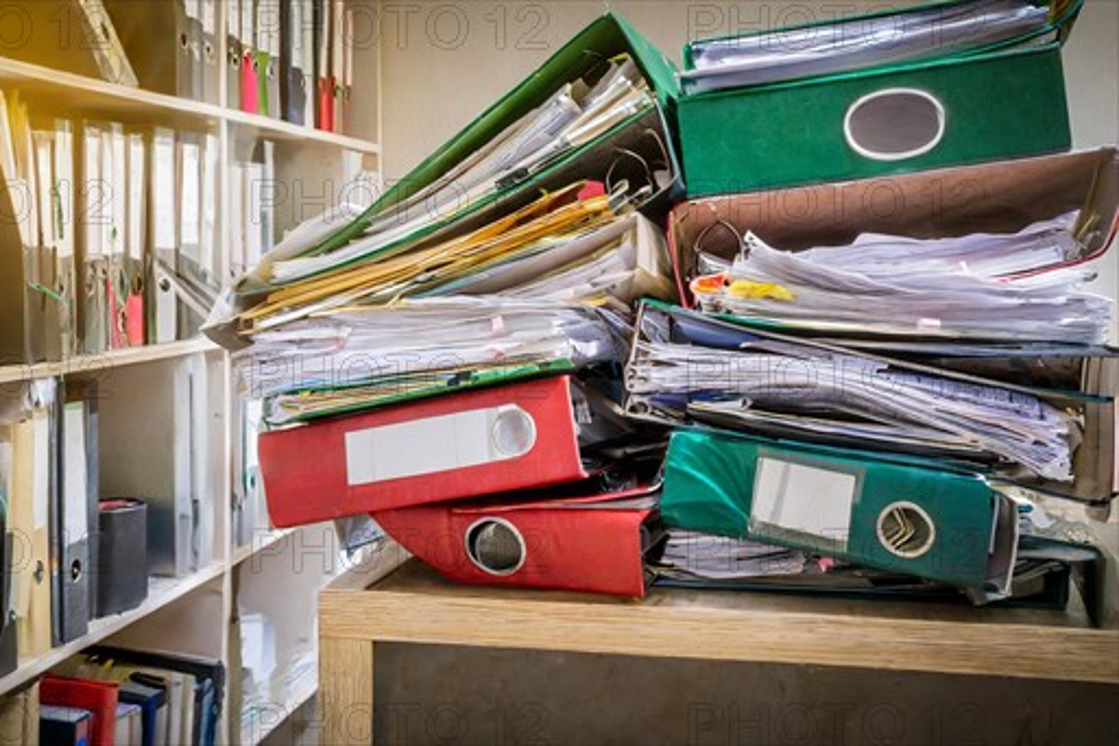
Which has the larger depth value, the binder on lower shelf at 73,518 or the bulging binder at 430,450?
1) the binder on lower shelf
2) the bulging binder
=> 1)
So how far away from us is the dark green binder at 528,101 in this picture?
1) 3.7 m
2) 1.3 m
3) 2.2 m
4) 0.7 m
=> 2)
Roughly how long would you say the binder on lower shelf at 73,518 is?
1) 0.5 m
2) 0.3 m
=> 2)
